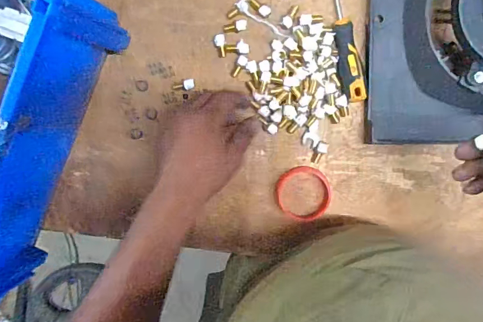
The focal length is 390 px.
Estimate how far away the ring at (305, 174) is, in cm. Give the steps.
Endpoints: (273, 193), (331, 193)
Physical span: about 7.5 cm
Span in the image = 331 - 273 = 58 px
Distance from the camera = focal length * physical span / span in the image = 390 * 7.5 / 58 = 50.4 cm
